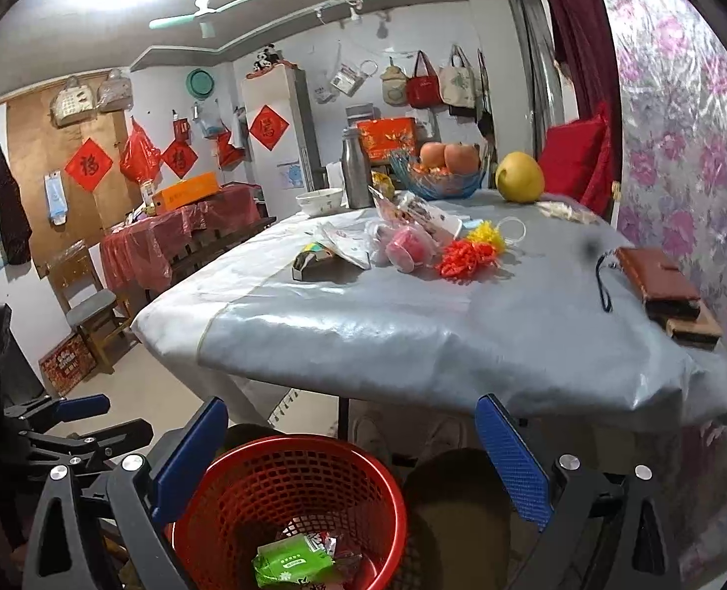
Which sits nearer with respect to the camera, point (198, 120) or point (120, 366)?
point (120, 366)

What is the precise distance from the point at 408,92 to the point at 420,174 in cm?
212.4

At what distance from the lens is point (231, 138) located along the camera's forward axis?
2.79 meters

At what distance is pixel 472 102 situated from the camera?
6.870 feet

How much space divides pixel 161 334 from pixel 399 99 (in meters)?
2.76

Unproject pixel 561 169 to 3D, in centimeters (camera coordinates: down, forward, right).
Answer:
(-48.9, 92.2, 76.0)

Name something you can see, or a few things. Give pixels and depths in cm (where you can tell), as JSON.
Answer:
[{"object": "red mesh basket", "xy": [296, 446]}, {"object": "brown wallet", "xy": [657, 282]}, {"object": "steel flask", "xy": [356, 176], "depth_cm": 75.8}, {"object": "white bowl", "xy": [321, 202], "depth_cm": 72.8}, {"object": "yellow pomelo", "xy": [520, 178], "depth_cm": 63.9}, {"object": "fruit bowl", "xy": [443, 181], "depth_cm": 69.7}]

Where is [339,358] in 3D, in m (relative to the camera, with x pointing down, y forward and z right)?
(0.050, 0.238, -0.019)

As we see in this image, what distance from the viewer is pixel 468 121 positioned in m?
2.27

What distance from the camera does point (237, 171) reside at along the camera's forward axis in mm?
3048

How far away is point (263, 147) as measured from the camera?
105.00 inches

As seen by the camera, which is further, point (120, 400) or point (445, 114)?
point (445, 114)

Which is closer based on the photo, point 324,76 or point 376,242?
point 376,242

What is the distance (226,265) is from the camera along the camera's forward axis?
0.48 m

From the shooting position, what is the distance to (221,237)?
1.89 m

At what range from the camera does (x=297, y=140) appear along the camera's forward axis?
2.54 meters

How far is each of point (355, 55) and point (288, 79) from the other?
0.66 metres

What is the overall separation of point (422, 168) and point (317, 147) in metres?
2.47
